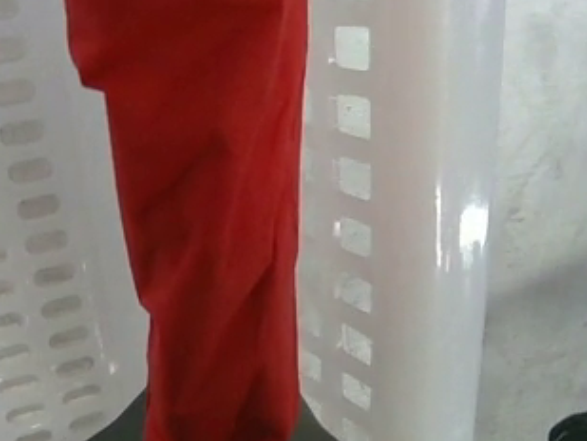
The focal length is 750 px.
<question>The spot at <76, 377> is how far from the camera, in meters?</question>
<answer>about 0.211 m</answer>
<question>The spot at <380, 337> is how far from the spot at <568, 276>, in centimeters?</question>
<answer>about 8.6 cm</answer>
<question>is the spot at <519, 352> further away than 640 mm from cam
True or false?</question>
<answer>false</answer>
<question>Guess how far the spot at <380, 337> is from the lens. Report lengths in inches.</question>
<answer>about 10.2 in</answer>
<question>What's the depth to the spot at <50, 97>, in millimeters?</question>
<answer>about 186 mm</answer>
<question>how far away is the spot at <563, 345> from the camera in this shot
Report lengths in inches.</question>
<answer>about 12.1 in</answer>
